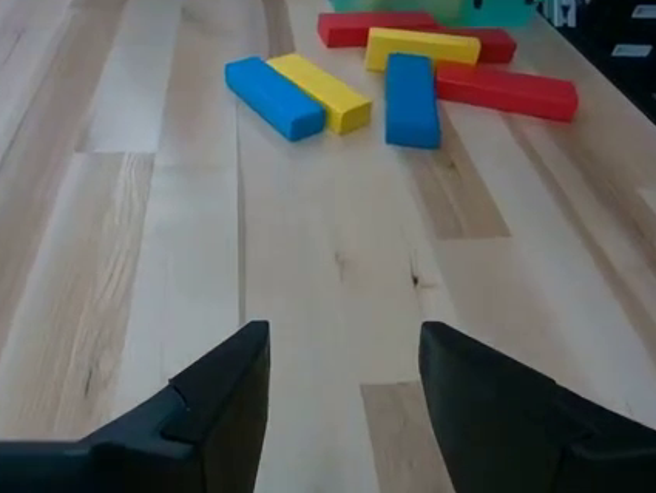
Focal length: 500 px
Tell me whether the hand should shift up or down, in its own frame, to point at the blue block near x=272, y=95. up
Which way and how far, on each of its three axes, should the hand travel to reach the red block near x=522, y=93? 129 millimeters right, 47 millimeters up and 237 millimeters forward
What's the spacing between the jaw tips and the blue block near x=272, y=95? 218 millimeters
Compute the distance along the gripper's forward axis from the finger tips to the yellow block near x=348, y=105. 205 millimeters
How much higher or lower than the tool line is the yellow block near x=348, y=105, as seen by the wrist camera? 40 millimeters up
